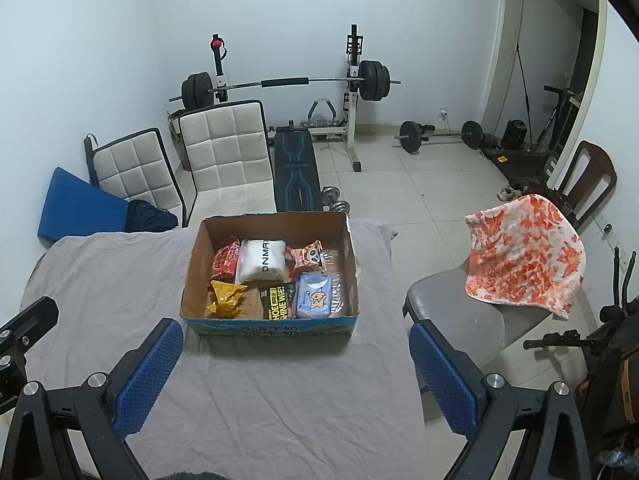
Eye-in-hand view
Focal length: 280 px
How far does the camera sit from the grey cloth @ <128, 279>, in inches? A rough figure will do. 25 inches, roughly.
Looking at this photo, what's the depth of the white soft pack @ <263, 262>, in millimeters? Its depth is about 583 millimeters.
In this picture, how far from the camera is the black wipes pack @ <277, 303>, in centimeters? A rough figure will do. It's roughly 57 centimeters from the lens.
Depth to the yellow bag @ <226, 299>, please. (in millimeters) Its depth is about 542 millimeters.
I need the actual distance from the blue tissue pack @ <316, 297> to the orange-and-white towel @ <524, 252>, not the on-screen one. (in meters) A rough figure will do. About 0.74 meters apart.
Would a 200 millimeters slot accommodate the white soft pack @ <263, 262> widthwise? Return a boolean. true
